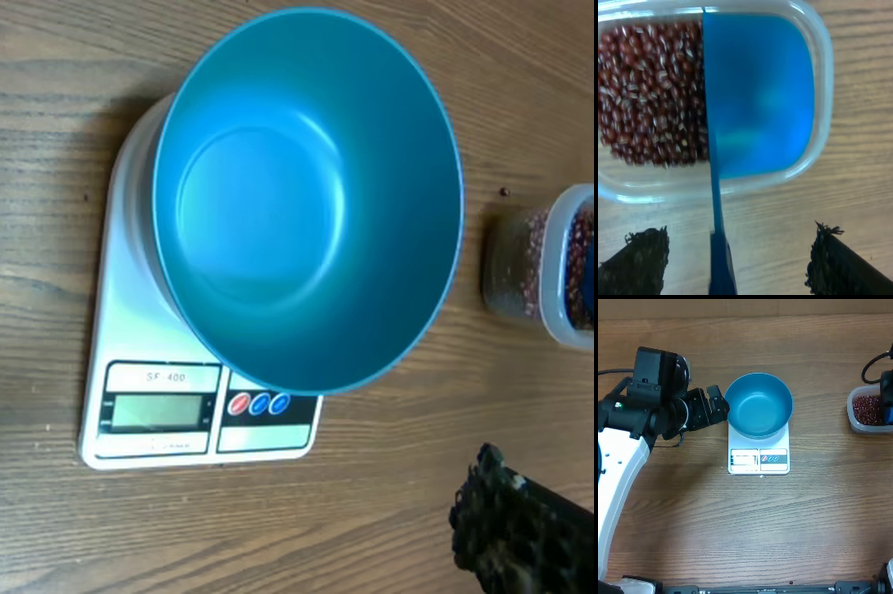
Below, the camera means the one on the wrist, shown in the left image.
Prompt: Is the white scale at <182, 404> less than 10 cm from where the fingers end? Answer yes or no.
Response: No

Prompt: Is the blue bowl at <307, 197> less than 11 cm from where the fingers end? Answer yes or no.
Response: No

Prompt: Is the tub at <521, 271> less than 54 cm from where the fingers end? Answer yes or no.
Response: Yes

